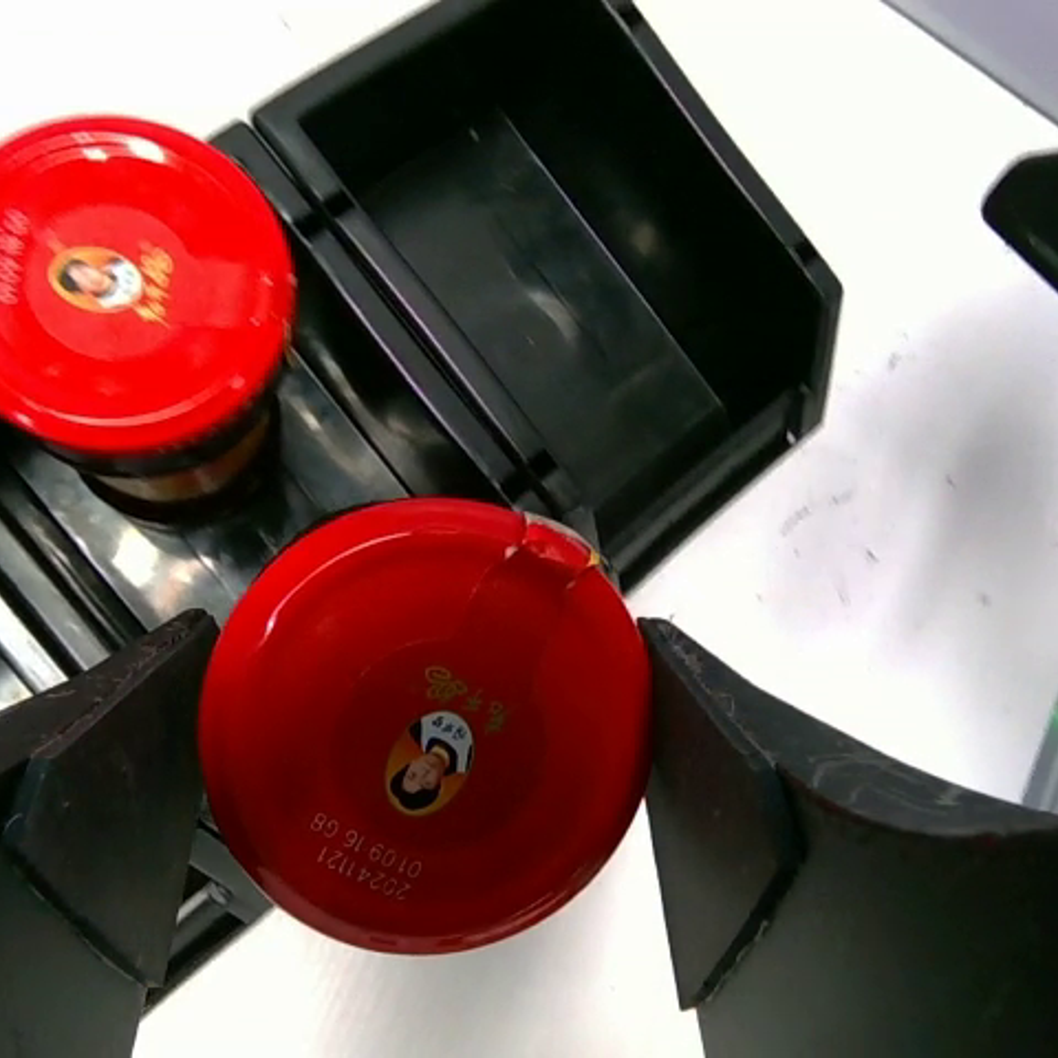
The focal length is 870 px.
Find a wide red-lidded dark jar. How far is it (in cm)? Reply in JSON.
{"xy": [424, 695], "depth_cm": 12.3}
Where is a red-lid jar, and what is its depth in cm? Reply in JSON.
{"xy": [111, 276], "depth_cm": 16.0}
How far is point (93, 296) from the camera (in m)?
0.159
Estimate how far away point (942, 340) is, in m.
0.366
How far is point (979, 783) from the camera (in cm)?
34.8
